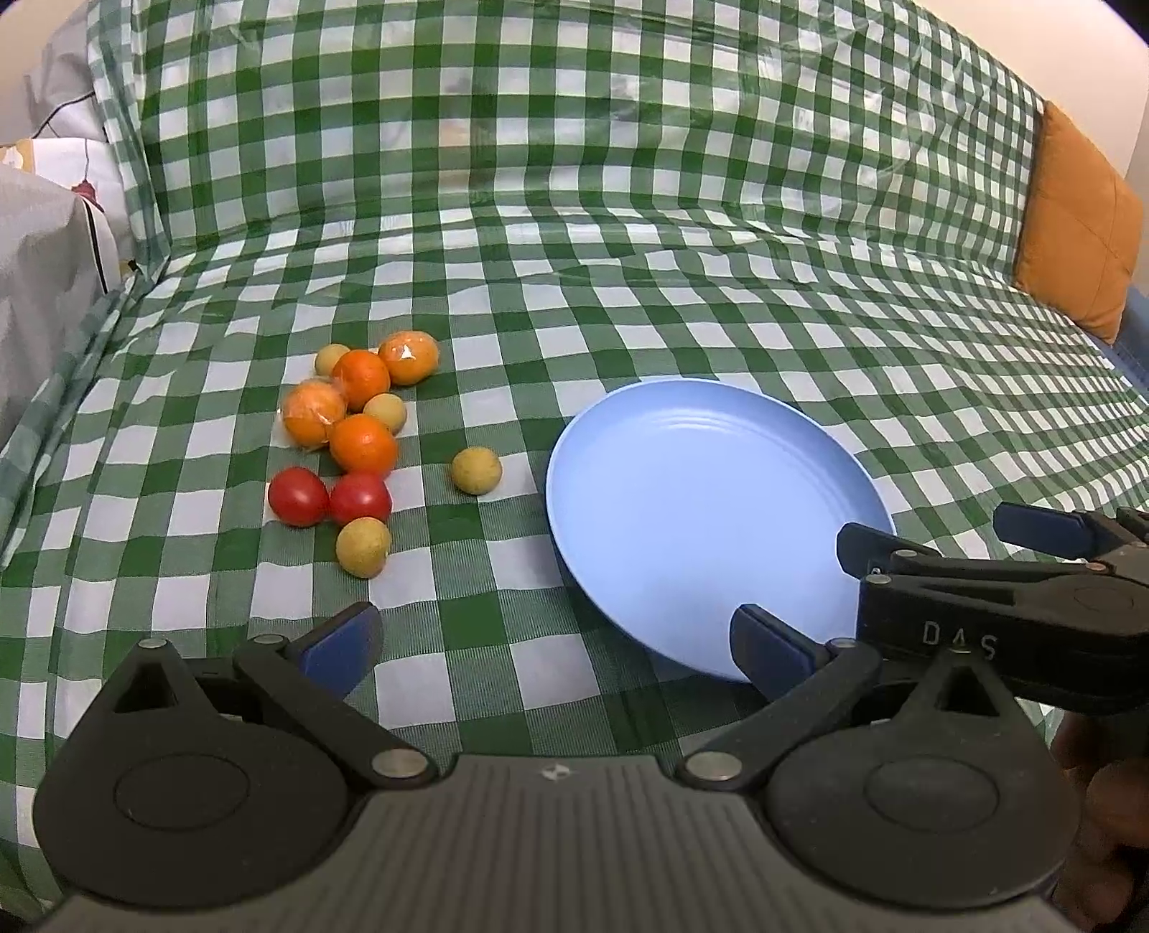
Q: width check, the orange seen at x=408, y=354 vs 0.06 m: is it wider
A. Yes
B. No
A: B
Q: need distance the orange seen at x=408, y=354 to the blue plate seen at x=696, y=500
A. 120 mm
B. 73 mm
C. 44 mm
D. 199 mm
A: D
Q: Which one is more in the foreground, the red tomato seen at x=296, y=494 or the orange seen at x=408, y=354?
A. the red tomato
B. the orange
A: A
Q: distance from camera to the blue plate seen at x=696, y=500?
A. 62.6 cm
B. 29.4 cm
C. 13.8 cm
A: B
